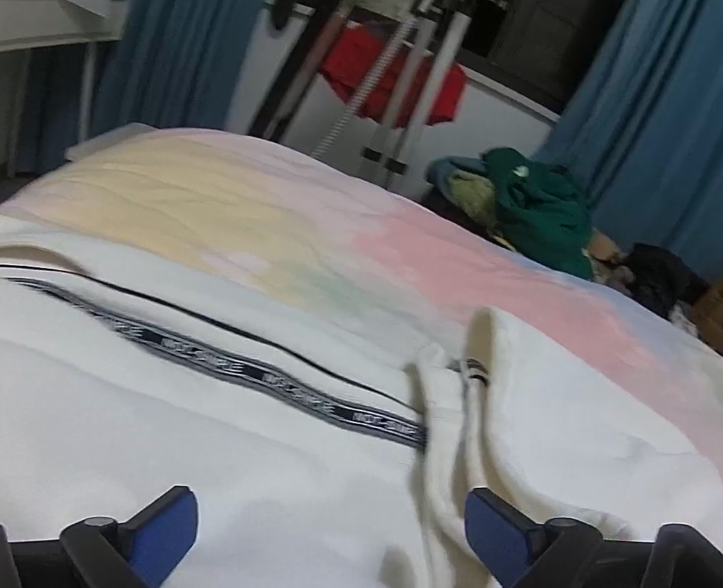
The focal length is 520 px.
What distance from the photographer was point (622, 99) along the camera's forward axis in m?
1.626

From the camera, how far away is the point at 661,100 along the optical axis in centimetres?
159.1

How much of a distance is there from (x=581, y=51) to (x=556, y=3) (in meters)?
0.217

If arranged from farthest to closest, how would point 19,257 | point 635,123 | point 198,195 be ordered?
point 635,123 > point 198,195 > point 19,257

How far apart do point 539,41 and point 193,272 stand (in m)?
1.970

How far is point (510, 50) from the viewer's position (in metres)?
1.840

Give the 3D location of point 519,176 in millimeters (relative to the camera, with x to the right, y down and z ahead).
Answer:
(498, -382, 1580)

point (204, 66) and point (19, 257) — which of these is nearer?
point (19, 257)

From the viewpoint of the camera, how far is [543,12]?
69.34 inches

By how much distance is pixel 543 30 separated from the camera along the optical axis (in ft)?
5.874

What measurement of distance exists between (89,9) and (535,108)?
5.246ft

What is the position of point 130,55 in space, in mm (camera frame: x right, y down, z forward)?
(-860, -946, 1715)

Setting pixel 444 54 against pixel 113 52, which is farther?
pixel 113 52

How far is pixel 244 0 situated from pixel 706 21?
1711 millimetres

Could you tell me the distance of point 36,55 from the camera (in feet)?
5.339

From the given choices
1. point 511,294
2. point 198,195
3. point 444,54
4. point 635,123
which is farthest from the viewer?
point 635,123

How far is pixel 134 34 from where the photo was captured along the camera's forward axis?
5.479ft

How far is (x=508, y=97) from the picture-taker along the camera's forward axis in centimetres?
182.7

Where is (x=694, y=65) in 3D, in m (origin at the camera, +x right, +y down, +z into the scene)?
(1.240, -0.904, 1.527)

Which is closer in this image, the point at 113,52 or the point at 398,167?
the point at 398,167

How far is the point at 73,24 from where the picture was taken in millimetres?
1311

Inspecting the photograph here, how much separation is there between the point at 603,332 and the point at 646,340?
0.370 ft

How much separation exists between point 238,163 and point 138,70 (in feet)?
5.078
